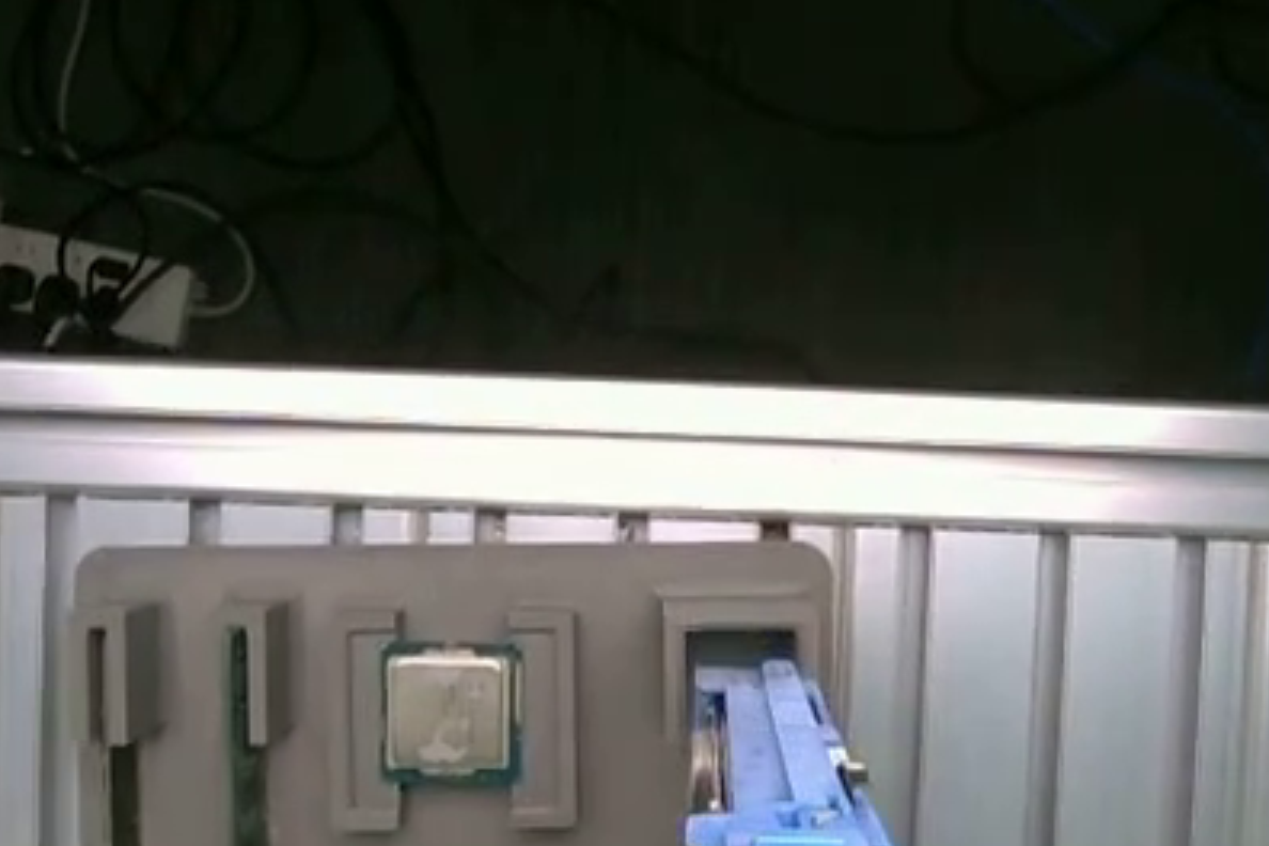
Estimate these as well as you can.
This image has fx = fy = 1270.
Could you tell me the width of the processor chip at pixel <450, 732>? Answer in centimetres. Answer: roughly 3.3 centimetres
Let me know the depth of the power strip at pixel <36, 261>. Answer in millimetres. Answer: roughly 1118 millimetres
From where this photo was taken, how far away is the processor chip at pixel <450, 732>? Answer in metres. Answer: roughly 0.331 metres
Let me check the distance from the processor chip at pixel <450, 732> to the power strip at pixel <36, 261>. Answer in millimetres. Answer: roughly 984 millimetres
